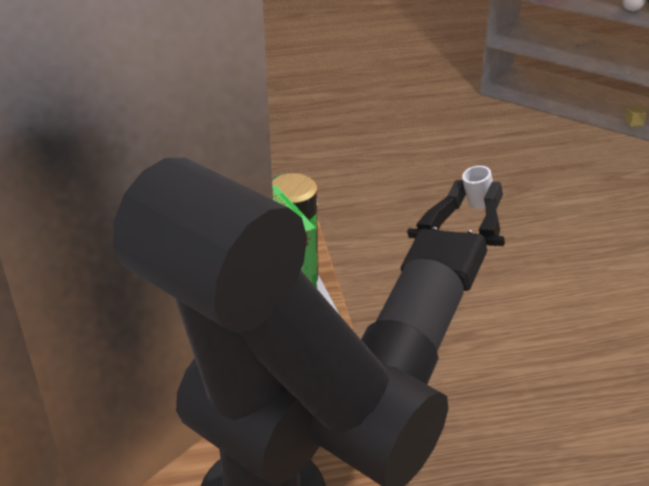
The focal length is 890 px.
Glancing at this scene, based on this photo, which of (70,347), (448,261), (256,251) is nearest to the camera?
(256,251)

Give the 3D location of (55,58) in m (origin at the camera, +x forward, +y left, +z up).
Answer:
(0.554, 0.168, 0.115)

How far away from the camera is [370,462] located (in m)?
0.66

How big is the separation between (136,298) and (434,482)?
1.05 metres

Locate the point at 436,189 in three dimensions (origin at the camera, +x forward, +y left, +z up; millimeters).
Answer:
(2344, -291, 140)

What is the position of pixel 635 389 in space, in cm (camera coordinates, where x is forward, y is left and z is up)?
(179.0, -61.6, -28.9)

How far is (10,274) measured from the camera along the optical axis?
0.60 m

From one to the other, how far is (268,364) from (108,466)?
9.36 inches

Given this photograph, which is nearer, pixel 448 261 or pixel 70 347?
pixel 70 347

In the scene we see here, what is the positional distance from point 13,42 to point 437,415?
0.40m

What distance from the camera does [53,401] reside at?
2.236ft

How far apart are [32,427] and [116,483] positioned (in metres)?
0.15

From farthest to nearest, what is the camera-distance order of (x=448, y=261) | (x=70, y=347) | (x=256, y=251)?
(x=448, y=261) > (x=70, y=347) > (x=256, y=251)

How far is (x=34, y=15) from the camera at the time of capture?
1.740 ft

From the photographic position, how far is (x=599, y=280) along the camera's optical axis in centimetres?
205.2

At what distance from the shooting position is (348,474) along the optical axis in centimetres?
82.3

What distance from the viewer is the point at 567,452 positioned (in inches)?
65.59

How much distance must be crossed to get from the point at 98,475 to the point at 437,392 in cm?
30.5

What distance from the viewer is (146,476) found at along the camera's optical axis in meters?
0.81

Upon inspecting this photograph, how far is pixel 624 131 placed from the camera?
255.1 centimetres

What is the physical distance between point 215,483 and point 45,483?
5.77 inches

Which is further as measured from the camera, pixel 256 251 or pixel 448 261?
pixel 448 261
